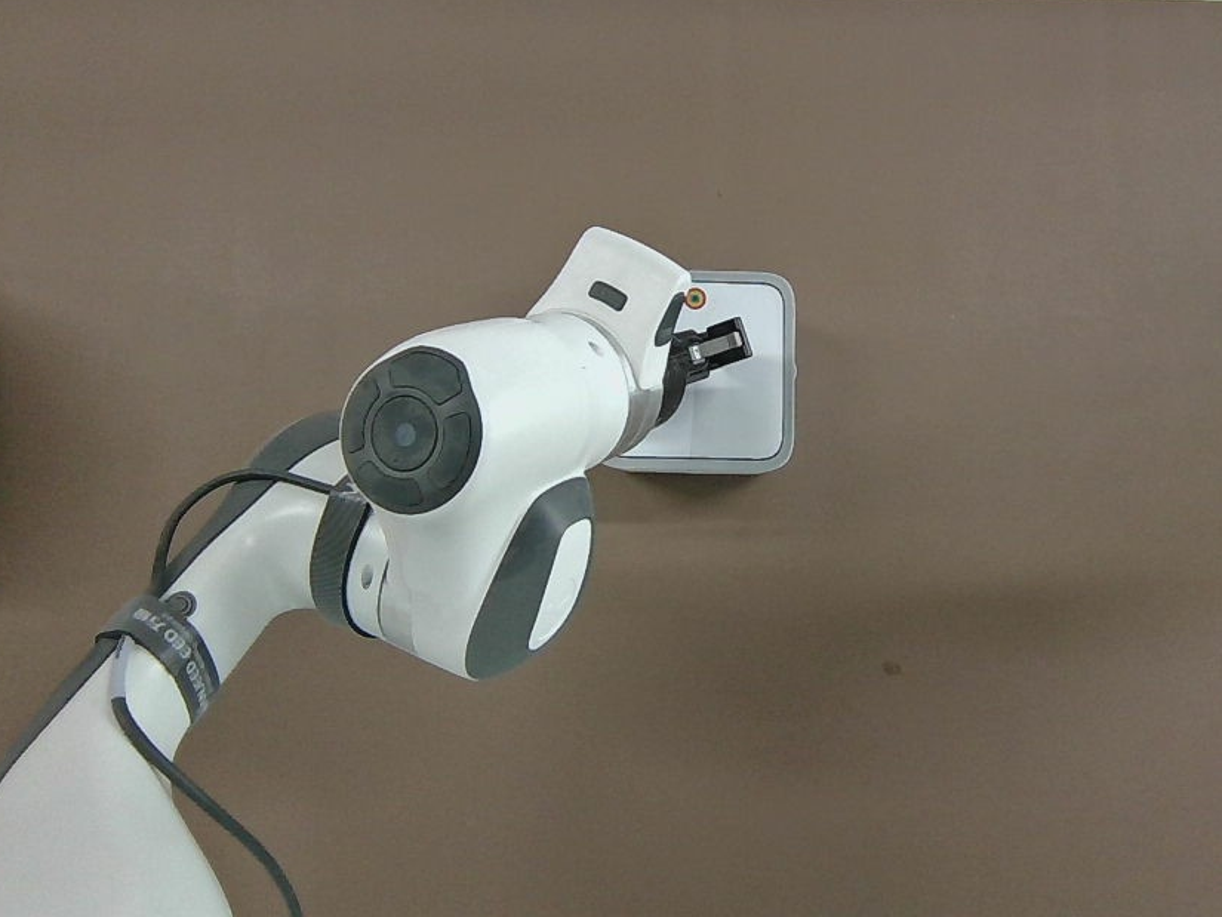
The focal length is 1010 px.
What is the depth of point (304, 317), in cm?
88.5
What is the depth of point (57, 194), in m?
0.895
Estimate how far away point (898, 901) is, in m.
0.823
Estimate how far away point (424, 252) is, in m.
0.894
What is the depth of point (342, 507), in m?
0.495
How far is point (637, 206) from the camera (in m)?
0.898
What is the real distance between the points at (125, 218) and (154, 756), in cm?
62.8
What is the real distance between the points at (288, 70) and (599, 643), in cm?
58.4
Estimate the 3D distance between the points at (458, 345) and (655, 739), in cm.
50.9
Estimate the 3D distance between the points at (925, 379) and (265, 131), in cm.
62.4
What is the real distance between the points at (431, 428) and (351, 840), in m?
0.556
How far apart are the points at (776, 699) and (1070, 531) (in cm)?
28.7
